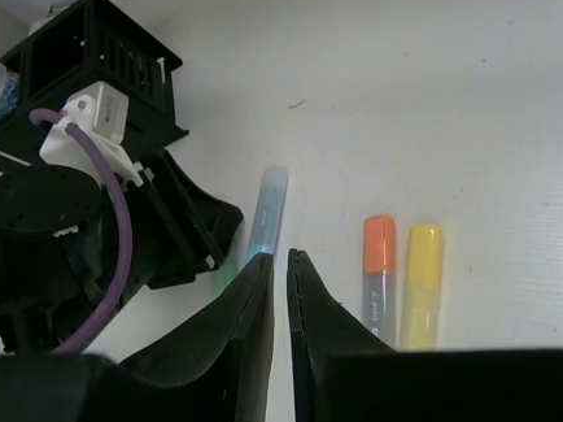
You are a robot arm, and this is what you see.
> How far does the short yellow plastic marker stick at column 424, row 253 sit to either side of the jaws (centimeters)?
9.2 centimeters to the right
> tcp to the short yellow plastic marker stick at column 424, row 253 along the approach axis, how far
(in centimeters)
Approximately 11.5 centimeters
